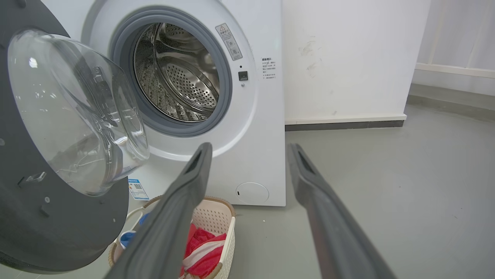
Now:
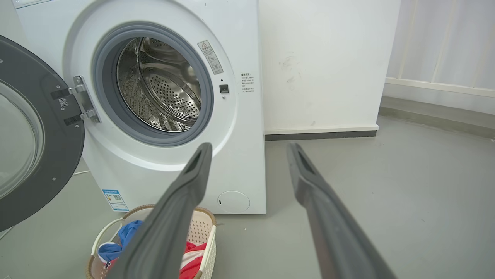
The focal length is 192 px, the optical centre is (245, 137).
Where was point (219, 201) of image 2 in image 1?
[238, 192]
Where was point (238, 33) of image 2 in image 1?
[259, 13]
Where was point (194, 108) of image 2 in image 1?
[210, 98]
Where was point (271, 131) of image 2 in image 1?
[291, 121]
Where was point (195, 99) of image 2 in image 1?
[212, 88]
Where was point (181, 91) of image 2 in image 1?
[197, 81]
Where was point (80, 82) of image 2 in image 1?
[99, 72]
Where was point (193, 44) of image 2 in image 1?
[211, 29]
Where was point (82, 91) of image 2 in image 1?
[101, 81]
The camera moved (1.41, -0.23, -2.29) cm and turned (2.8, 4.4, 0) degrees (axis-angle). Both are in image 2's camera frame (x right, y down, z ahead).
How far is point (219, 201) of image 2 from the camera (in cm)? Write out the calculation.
Same point in image 1: (238, 192)
Lens distortion: small
Without the rotation = (238, 192) rotated by (-2.8, -4.4, 0) degrees = (223, 203)
Disparity in x = 223 - 219 = 4 px, too small to triangulate
Estimated depth ≈ 67.4 cm
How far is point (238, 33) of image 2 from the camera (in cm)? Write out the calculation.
Same point in image 1: (259, 13)
Lens distortion: small
Without the rotation = (259, 13) rotated by (-2.8, -4.4, 0) degrees = (244, 26)
Disparity in y = 26 - 33 = -7 px, too small to triangulate
Estimated depth ≈ 42.2 cm
